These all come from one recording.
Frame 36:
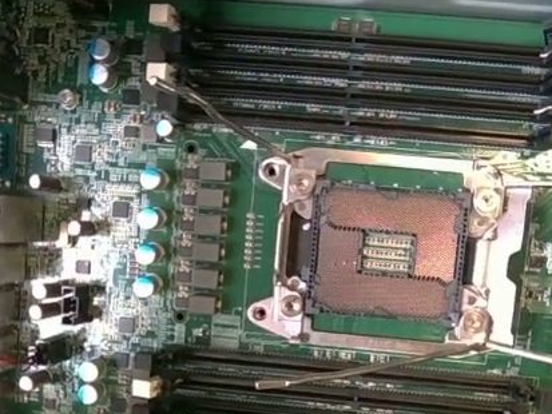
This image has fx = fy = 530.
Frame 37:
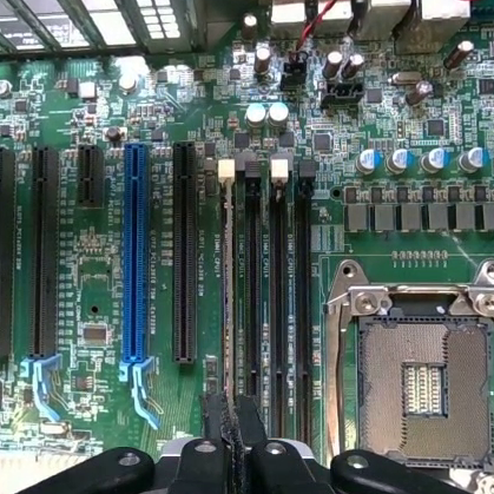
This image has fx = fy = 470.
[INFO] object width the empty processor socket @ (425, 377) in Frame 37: 4.9 cm.
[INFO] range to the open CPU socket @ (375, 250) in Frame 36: 20.4 cm.
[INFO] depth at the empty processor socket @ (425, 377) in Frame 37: 18.4 cm.
